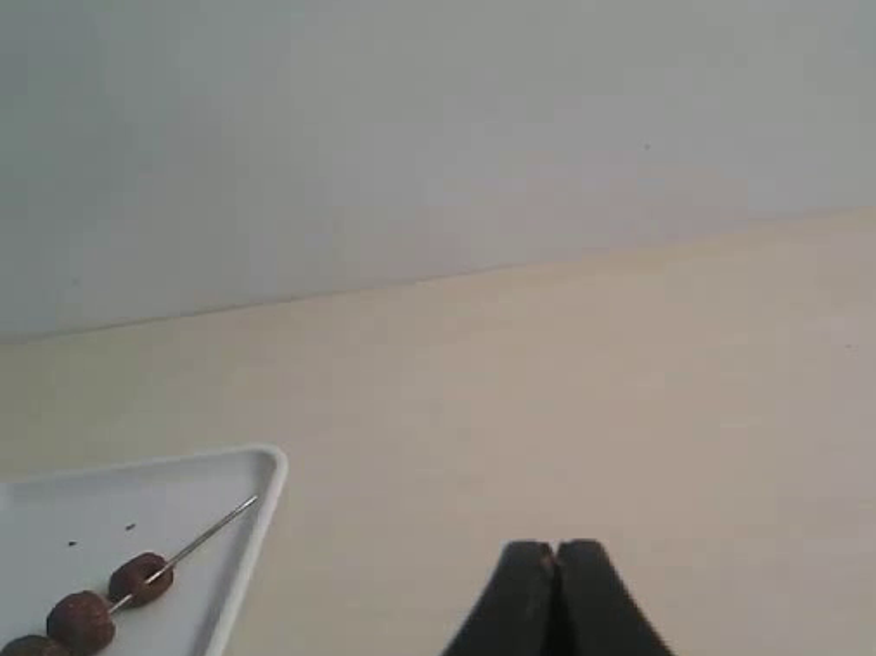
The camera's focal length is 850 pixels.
What's the minimum gripper opening that fits around the dates? No need to be exact. Tell me briefly.
Answer: The estimated width of the dates is 3 centimeters.
How far off is the dates from whoever took this picture? No need to be exact. Tell me briefly.
Answer: The camera sees the dates at a depth of 38 centimeters.
